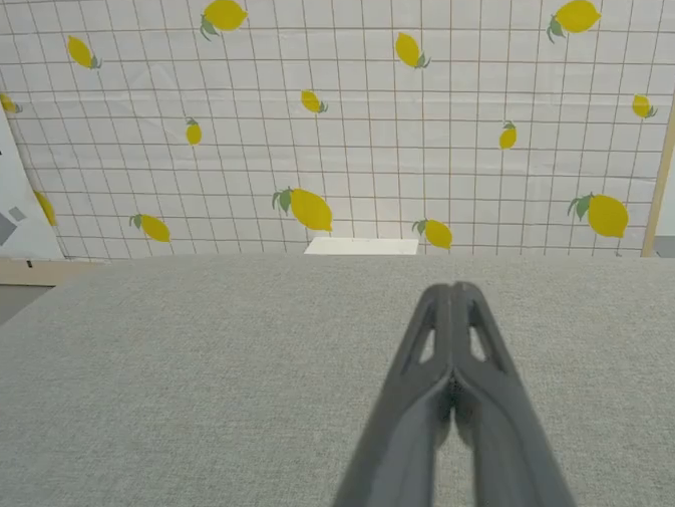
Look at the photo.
Operator: the depth at the surface at (590, 417)? A rough figure will do.
Robot: 254 mm
Operator: Tell which is farther away: the surface at (673, 372) or the surface at (538, 148).
Robot: The surface at (538, 148)
Operator: Where along the depth axis is the surface at (257, 394), counting from the camera? A rough figure will do.
Robot: 317 mm
Operator: Distance between the surface at (98, 255) and the surface at (602, 145) please
A rough figure will do.
Robot: 1101 mm
Operator: Which is farther out, the surface at (98, 255) or the surface at (602, 145)?
Robot: The surface at (98, 255)
Operator: How far does the camera sit from the surface at (528, 173)? A rough figure will do.
Robot: 892 mm
